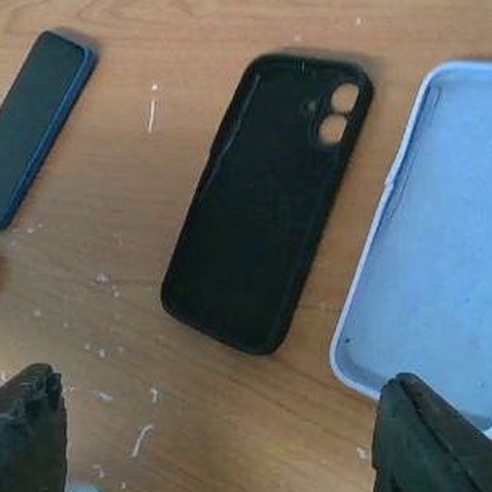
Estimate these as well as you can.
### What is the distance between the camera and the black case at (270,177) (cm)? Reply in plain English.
Relative to the camera, the black case at (270,177) sits at a depth of 32.5 cm.

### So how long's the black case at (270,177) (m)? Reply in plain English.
The length of the black case at (270,177) is about 0.152 m.

